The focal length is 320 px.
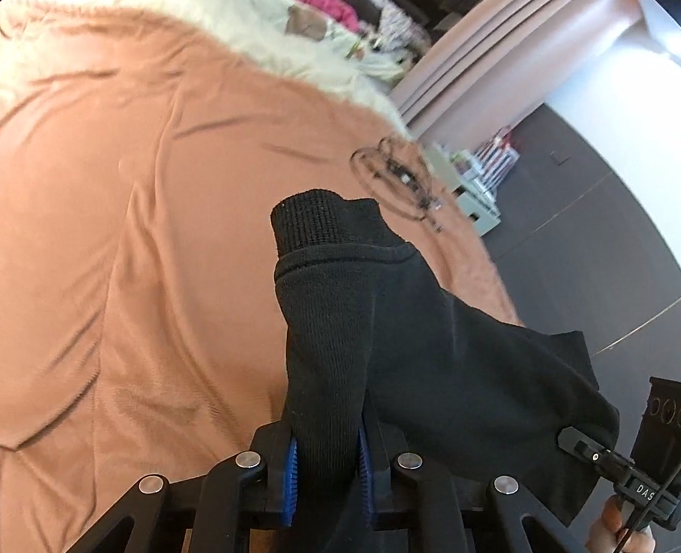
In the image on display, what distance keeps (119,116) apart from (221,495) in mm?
468

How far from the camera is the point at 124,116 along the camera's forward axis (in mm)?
325

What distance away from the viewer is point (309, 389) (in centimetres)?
9.3

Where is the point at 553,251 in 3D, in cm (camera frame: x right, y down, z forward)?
(111.1, -16.1, 139.2)

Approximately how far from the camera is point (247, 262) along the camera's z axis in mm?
315

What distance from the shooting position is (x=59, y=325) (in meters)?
0.16

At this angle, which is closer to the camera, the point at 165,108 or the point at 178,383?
the point at 178,383

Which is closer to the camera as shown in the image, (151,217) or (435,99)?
(151,217)

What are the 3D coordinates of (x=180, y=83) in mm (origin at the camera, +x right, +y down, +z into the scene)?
(-271, -351, 436)

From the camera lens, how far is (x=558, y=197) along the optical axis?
140.0 cm

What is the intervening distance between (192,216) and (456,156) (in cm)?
150.8

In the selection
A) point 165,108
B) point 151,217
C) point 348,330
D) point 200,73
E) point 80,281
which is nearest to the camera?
point 348,330

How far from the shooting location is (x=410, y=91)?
1296 millimetres

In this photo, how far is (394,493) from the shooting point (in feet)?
0.21

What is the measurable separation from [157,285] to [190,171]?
6.71 inches

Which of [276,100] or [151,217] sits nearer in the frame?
[151,217]

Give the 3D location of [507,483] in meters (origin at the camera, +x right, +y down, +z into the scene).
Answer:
(0.043, 0.049, 0.058)

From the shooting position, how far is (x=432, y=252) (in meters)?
0.60

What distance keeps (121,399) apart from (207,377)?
2.71 inches

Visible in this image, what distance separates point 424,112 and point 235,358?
1.56 m

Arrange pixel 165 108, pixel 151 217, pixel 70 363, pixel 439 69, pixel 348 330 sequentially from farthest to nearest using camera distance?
pixel 439 69, pixel 165 108, pixel 151 217, pixel 70 363, pixel 348 330

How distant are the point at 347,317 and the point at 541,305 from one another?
1.67 m

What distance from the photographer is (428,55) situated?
1.17 meters
